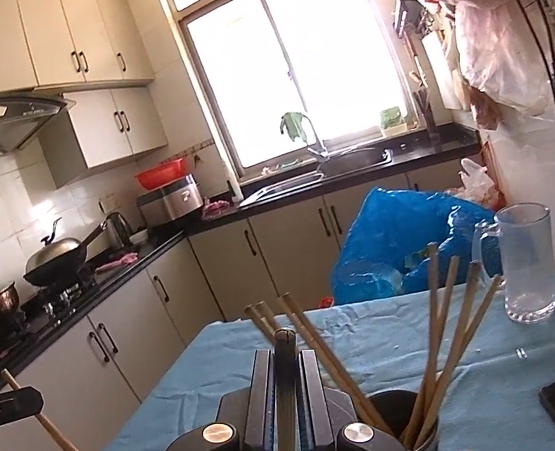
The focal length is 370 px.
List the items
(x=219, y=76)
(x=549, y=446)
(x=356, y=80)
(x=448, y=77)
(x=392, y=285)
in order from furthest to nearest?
(x=219, y=76)
(x=356, y=80)
(x=448, y=77)
(x=392, y=285)
(x=549, y=446)

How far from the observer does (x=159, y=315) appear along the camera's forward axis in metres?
1.503

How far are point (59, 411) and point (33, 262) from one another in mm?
639

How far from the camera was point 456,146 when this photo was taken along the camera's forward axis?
1.359 meters

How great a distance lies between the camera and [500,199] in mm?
1131

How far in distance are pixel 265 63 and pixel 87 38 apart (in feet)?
3.484

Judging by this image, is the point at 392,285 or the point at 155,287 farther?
the point at 155,287

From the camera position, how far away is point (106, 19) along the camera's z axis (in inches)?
71.54

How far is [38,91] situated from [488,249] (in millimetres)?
1786

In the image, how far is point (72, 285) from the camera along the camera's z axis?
135.1 centimetres

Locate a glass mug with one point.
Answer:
(526,269)

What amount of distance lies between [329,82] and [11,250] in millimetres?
1896

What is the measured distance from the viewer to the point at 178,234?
1775 mm

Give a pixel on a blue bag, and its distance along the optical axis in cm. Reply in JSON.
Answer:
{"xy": [401, 246], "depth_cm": 86.0}

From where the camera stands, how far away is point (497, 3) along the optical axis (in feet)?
1.443

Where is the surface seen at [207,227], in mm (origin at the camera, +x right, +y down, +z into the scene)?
(-342, 8, 1789)

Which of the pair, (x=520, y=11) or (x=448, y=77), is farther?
(x=448, y=77)

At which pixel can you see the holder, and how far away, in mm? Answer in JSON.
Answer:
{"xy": [406, 404], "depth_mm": 274}

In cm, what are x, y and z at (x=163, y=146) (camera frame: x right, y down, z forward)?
(-74.0, -52.4, 228.9)

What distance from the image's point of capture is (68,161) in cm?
164.9
